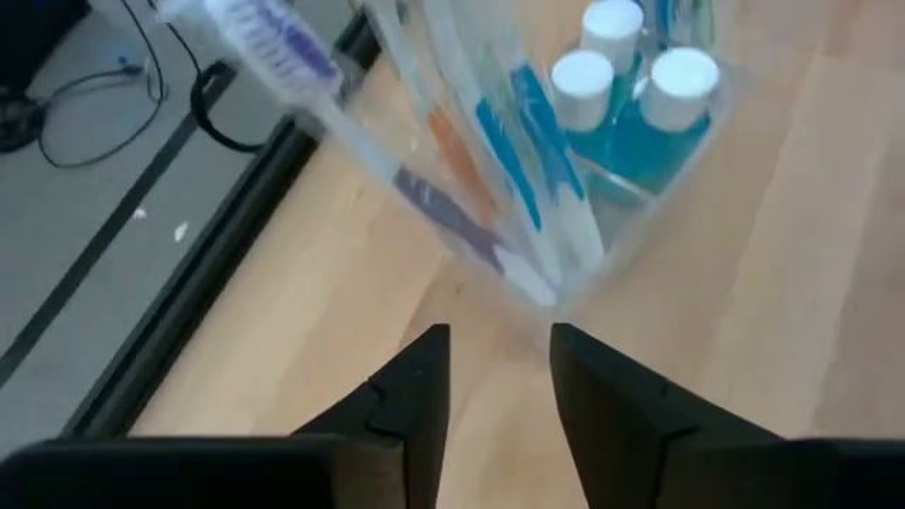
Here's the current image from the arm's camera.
- What gripper opening do I need for the small blue bottle at column 661, row 126? Report lengths in centimeters.
- 2.8 cm.
- Tell me the distance from the camera to the small blue bottle at column 661, row 126. Report lengths in centimeters.
- 17.4 cm.
